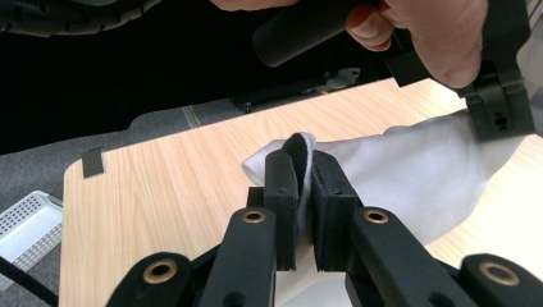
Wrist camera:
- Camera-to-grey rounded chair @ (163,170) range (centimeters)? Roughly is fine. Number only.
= not visible
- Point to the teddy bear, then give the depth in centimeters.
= teddy bear not found
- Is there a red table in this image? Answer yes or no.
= no
